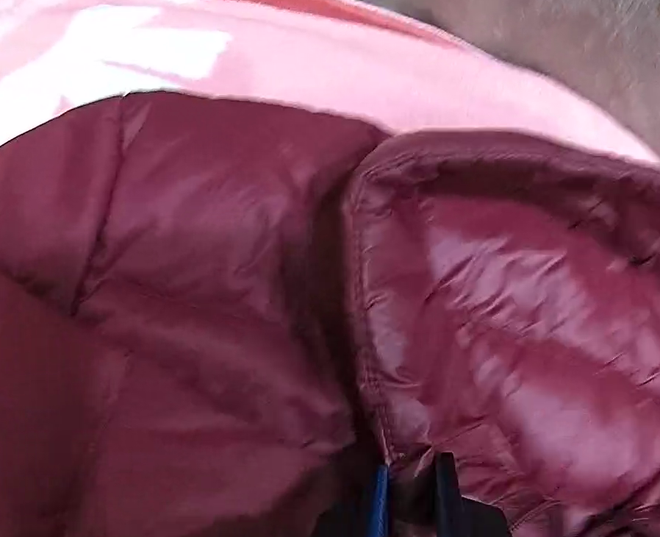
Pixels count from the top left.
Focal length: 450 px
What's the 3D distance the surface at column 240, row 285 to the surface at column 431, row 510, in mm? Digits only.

77

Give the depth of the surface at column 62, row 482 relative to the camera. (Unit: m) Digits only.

0.091

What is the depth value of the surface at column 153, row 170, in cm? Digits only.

12.5

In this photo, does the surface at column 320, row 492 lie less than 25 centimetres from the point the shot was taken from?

Yes

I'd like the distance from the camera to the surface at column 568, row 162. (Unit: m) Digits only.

0.126

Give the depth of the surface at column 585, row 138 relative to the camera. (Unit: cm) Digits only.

21.5

